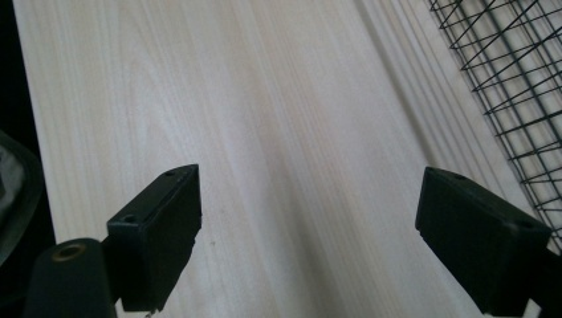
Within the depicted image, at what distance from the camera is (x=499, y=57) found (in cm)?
15.7

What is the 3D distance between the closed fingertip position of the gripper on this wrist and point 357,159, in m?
0.05

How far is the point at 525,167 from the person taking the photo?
148 mm

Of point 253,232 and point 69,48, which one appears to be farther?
point 69,48

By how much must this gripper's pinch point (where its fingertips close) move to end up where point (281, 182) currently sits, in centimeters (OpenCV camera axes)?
(-0.8, 0.6, 4.4)

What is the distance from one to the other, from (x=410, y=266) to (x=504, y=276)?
0.09 meters

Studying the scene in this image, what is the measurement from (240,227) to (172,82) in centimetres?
9.4

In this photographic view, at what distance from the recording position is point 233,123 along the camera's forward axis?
0.16 metres

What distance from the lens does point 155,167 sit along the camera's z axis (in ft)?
0.54

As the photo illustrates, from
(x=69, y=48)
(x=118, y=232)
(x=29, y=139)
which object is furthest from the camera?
(x=29, y=139)

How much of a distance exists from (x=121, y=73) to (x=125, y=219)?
145 mm

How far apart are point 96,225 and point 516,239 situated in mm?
183

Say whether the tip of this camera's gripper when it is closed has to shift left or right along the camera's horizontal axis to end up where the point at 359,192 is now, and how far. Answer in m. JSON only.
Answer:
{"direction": "right", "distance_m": 0.033}

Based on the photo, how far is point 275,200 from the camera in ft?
0.51

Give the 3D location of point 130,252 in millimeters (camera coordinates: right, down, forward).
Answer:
(-33, 20, 62)

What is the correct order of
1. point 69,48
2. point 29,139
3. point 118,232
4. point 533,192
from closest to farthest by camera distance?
point 118,232 → point 533,192 → point 69,48 → point 29,139

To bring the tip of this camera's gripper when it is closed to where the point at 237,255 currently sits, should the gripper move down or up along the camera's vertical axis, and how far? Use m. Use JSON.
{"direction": "down", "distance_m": 0.044}

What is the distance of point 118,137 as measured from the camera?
0.17m

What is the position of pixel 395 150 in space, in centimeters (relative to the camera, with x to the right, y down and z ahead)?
(6.2, -0.4, 15.5)

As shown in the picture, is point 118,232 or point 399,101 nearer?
point 118,232

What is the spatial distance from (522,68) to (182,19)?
19.9 cm

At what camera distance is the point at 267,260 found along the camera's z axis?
0.15 meters

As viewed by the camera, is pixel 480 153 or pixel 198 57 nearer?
pixel 480 153

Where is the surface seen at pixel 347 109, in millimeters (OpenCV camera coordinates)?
(38, -28, 161)

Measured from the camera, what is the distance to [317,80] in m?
0.17

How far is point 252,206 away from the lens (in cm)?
15.5
